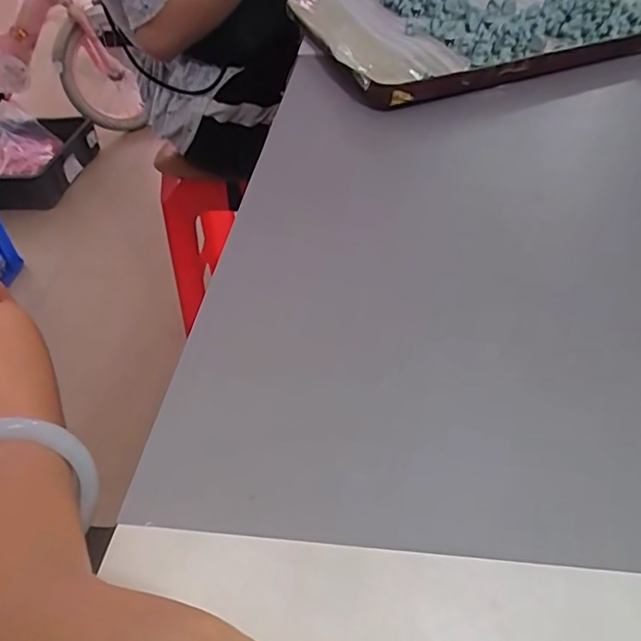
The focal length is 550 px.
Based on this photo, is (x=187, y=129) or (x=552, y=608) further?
(x=187, y=129)

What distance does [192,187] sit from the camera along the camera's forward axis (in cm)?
100.9

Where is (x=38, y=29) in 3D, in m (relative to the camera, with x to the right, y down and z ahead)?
(-1.072, -1.103, 2.107)

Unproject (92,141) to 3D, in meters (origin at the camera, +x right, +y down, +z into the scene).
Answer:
(-0.915, -0.717, 2.218)

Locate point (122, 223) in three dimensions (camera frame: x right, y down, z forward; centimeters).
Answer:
(-60.5, -29.6, 168.6)

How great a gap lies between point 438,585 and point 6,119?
248.5 centimetres

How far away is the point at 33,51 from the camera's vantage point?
2.164 metres

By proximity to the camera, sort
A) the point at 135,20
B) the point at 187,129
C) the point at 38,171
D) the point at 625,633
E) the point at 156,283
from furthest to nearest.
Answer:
the point at 38,171 > the point at 156,283 > the point at 187,129 > the point at 135,20 > the point at 625,633

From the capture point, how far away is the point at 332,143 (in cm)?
46.1

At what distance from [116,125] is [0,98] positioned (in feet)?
1.778

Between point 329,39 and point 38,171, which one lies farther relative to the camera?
point 38,171

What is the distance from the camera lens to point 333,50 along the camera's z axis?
16.88 inches

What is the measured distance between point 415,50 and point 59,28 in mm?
2097

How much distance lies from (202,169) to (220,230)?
12.8cm

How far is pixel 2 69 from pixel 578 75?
2.537m

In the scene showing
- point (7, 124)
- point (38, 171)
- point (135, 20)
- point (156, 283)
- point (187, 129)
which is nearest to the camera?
point (135, 20)

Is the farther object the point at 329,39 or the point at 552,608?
the point at 329,39

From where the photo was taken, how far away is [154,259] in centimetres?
161.0

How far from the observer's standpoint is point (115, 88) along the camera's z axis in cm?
217.3

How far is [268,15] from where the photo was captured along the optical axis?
2.524 feet

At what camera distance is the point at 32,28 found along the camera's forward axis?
2.123 metres

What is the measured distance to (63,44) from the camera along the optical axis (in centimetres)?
210.2

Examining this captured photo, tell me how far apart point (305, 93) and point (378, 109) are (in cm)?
11.8
